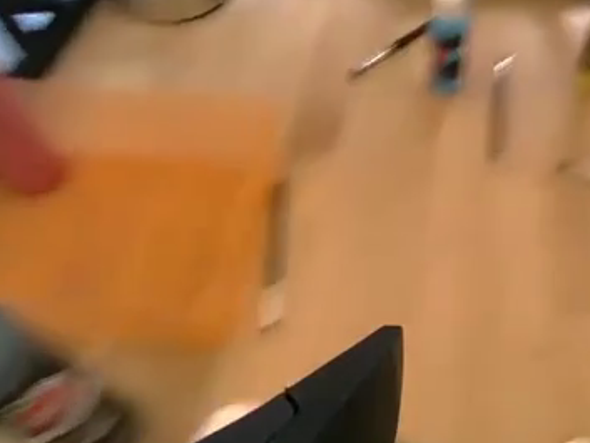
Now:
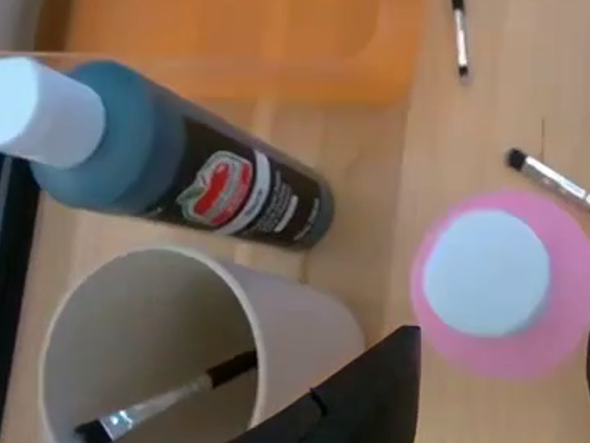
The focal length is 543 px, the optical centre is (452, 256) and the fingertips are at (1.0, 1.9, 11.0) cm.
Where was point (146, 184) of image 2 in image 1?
out of view
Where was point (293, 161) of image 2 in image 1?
[115, 386]
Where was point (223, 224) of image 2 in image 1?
[36, 434]
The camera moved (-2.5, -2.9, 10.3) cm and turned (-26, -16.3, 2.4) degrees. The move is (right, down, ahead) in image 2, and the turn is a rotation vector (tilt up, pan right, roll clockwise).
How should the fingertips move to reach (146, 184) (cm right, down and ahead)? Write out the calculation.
Match in image 1: out of view, so can't triangulate
Depth ≈ 17.6 cm
Right of the camera = (x − centre x) × depth / focal length = (146 − 452) × 17.6 / 543 = -9.9 cm
Down from the camera = (y − centre y) × depth / focal length = (184 − 256) × 17.6 / 543 = -2.3 cm
From the fingertips = (right, down, depth) − fingertips = (-9.9, -2.3, 17.6) − (1.0, 1.9, 11.0) = (-10.9, -4.2, 6.6) cm
Is that point where the fingertips would close? no
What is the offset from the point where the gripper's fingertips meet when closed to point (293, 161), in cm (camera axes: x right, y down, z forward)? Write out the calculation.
Match in image 1: (115, 386)
Lens distortion: small, but the parallax is too slight for a reliable depth
Depth ≈ 26.3 cm
Right of the camera = (x − centre x) × depth / focal length = (293 − 452) × 26.3 / 543 = -7.7 cm
Down from the camera = (y − centre y) × depth / focal length = (161 − 256) × 26.3 / 543 = -4.6 cm
From the fingertips = (right, down, depth) − fingertips = (-7.7, -4.6, 26.3) − (1.0, 1.9, 11.0) = (-8.7, -6.5, 15.3) cm
Is that point where the fingertips would close? no
